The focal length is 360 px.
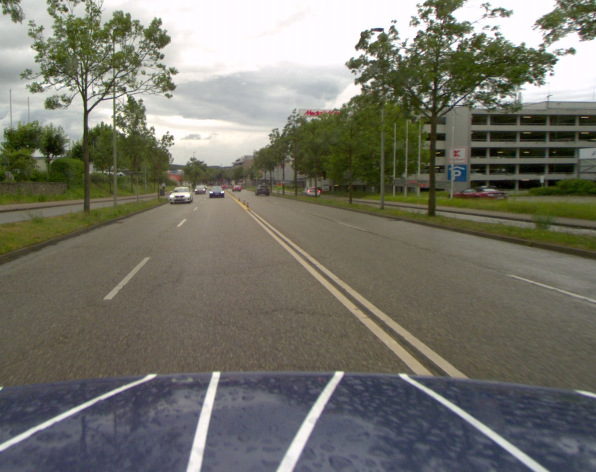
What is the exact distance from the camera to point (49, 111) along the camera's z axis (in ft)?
42.8

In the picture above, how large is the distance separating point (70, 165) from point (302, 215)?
25022mm

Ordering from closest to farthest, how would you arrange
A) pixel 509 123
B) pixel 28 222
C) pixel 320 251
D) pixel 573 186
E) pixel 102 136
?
pixel 320 251
pixel 28 222
pixel 102 136
pixel 573 186
pixel 509 123

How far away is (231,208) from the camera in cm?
2459

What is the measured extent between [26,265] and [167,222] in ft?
28.5

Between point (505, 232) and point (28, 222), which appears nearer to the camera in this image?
point (28, 222)

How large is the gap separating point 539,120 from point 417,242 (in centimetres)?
8463

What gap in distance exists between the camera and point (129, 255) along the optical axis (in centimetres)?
848

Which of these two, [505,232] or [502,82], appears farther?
[502,82]

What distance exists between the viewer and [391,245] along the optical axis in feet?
36.5

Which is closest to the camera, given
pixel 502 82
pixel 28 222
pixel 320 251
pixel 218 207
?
pixel 320 251

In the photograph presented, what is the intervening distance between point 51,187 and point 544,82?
32.1 meters

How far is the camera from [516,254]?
1082cm

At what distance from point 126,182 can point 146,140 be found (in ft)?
121

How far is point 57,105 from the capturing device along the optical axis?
13474 millimetres

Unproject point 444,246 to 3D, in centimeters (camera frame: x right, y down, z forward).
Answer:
(384, 21, 1142)

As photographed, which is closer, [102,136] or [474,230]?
[474,230]

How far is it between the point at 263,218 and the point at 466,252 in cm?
926

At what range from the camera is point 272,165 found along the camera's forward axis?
62.9 meters

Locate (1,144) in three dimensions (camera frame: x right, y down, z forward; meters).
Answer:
(-24.66, -7.38, 25.11)

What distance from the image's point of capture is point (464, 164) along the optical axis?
2790 inches

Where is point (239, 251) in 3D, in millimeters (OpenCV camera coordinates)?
(-1591, 384, 9349)

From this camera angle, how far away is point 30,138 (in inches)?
998
